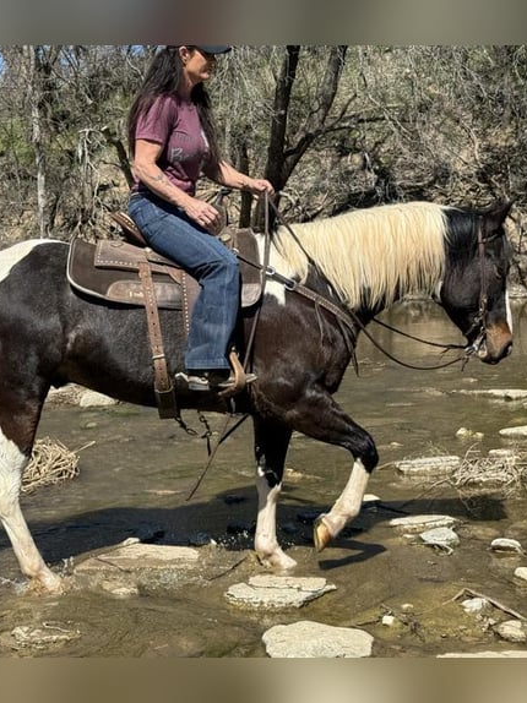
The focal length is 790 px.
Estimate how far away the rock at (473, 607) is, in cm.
409.0
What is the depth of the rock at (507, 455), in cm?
690.4
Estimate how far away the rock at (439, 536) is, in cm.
512.1
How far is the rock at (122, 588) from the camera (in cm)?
463.3
